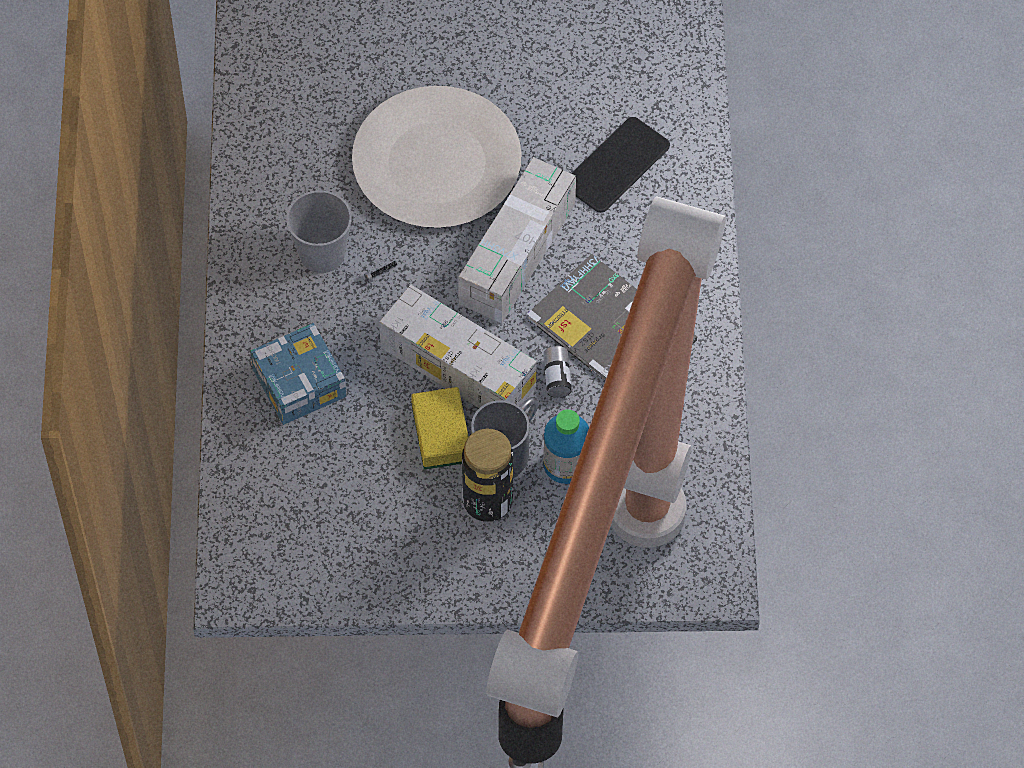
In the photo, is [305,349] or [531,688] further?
[305,349]

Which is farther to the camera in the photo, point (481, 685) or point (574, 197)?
point (481, 685)

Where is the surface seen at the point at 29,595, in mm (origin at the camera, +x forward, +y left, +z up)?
(4822, 736, -323)

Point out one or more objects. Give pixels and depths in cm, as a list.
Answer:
- bottle [563, 445]: 407.5 cm
- sponge [440, 427]: 415.4 cm

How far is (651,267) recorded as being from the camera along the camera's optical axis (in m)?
3.595

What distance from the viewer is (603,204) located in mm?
4357

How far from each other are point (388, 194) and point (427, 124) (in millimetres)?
132

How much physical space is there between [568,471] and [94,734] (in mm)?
998

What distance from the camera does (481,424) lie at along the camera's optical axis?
163.46 inches

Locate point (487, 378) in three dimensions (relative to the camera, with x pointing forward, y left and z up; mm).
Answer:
(4150, 32, 7)

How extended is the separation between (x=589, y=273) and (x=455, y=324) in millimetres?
222

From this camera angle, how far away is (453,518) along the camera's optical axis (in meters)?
4.128

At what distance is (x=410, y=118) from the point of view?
4425mm

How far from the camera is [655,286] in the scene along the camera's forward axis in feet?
11.752

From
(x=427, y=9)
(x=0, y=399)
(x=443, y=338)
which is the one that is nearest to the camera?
(x=443, y=338)

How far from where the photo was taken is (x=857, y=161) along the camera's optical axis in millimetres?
5216

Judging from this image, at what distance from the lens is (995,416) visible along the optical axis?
16.346 feet

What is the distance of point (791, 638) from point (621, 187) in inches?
32.57
